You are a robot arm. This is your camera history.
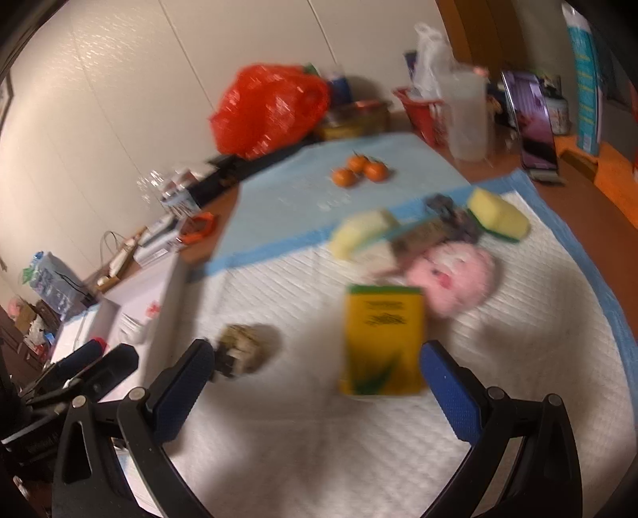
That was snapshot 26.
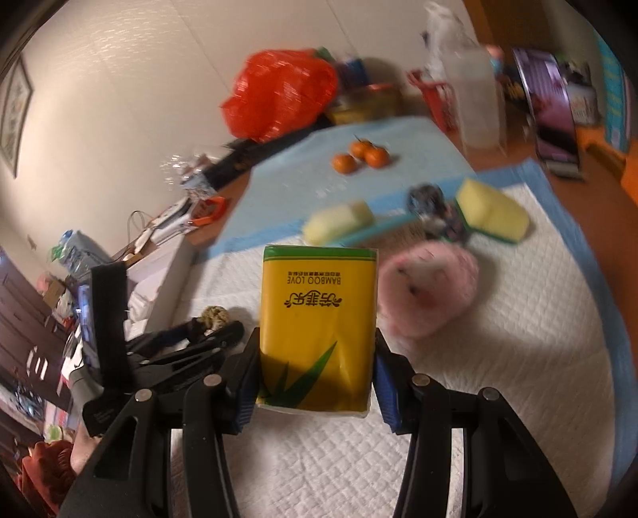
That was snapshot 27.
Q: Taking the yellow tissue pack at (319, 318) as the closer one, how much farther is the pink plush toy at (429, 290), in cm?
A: 4.1
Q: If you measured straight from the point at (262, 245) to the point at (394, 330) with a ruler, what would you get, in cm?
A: 21.9
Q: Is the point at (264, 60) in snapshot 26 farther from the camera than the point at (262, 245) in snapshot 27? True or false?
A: true
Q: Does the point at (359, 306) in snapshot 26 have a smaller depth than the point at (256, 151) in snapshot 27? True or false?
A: true
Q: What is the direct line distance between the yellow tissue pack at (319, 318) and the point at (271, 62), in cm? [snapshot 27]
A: 52.7
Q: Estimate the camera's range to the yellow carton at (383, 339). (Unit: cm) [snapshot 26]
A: 14.1
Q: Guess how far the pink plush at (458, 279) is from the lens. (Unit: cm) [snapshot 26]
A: 15.1
